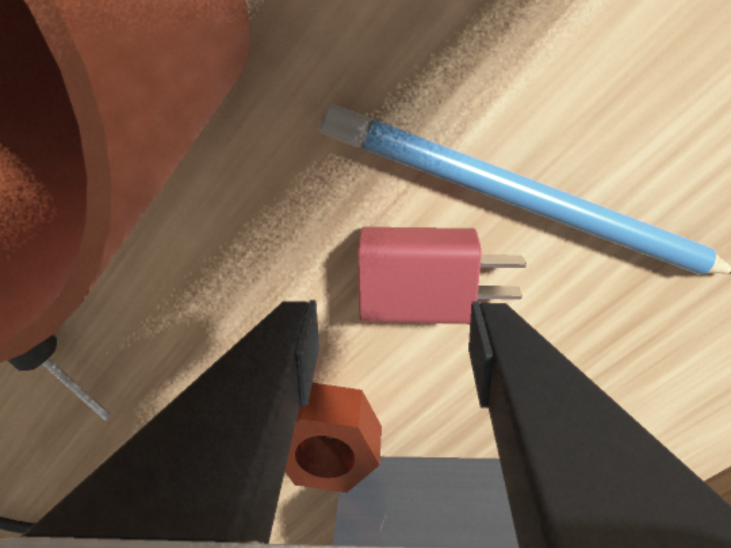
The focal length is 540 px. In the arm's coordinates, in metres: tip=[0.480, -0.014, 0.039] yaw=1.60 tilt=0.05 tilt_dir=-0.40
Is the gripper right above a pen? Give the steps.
Pen: at (519, 191)
Spot straight below the gripper: (397, 220)
Error right in the picture ≈ 0.038 m
Error up in the picture ≈ 0.015 m
Picture right, in the arm's axes = (cos(yaw), sin(yaw)) = (cos(1.60), sin(1.60)) = (-0.029, 1.000)
Picture up, in the arm's axes = (-sin(yaw), cos(yaw)) = (-1.000, -0.029)
Move = error right × picture right + error up × picture up = 0.038 × (-0.029, 1.000) + 0.015 × (-1.000, -0.029) = (-0.016, 0.038) m
Target = tip + move = (0.480, -0.014) + (-0.016, 0.038) = (0.464, 0.024) m
Distance to move = √((-0.016)² + 0.038²) = 0.041 m
Lined up (within 0.02 m)? 0.041 ≥ 0.02, so no
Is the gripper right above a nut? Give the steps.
Nut: at (329, 453)
Spot straight below the gripper: (397, 220)
Error right in the picture ≈ -0.028 m
Error up in the picture ≈ -0.108 m
Picture right, in the arm's axes = (cos(yaw), sin(yaw)) = (cos(1.60), sin(1.60)) = (-0.029, 1.000)
Picture up, in the arm's axes = (-sin(yaw), cos(yaw)) = (-1.000, -0.029)
Move = error right × picture right + error up × picture up = -0.028 × (-0.029, 1.000) + (-0.108) × (-1.000, -0.029) = (0.109, -0.025) m
Target = tip + move = (0.480, -0.014) + (0.109, -0.025) = (0.589, -0.039) m
Distance to move = √(0.109² + (-0.025)²) = 0.112 m
Lined up (within 0.02 m)? 0.112 ≥ 0.02, so no
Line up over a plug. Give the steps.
Plug: at (425, 275)
Spot straight below the gripper: (397, 220)
Error right in the picture ≈ 0.010 m
Error up in the picture ≈ -0.011 m
Picture right, in the arm's axes = (cos(yaw), sin(yaw)) = (cos(1.60), sin(1.60)) = (-0.029, 1.000)
Picture up, in the arm's axes = (-sin(yaw), cos(yaw)) = (-1.000, -0.029)
Move = error right × picture right + error up × picture up = 0.010 × (-0.029, 1.000) + (-0.011) × (-1.000, -0.029) = (0.011, 0.010) m
Target = tip + move = (0.480, -0.014) + (0.011, 0.010) = (0.491, -0.004) m
Distance to move = √(0.011² + 0.010²) = 0.015 m
Lined up before moving (within 0.02 m)? 0.015 < 0.02, so yes
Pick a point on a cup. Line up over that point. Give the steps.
Cup: at (14, 121)
Spot straight below the gripper: (397, 220)
Error right in the picture ≈ -0.096 m
Error up in the picture ≈ 0.047 m
Picture right, in the arm's axes = (cos(yaw), sin(yaw)) = (cos(1.60), sin(1.60)) = (-0.029, 1.000)
Picture up, in the arm's axes = (-sin(yaw), cos(yaw)) = (-1.000, -0.029)
Move = error right × picture right + error up × picture up = -0.096 × (-0.029, 1.000) + 0.047 × (-1.000, -0.029) = (-0.044, -0.097) m
Target = tip + move = (0.480, -0.014) + (-0.044, -0.097) = (0.436, -0.111) m
Distance to move = √((-0.044)² + (-0.097)²) = 0.107 m
Lined up before moving (within 0.02 m)? 0.107 ≥ 0.02, so no
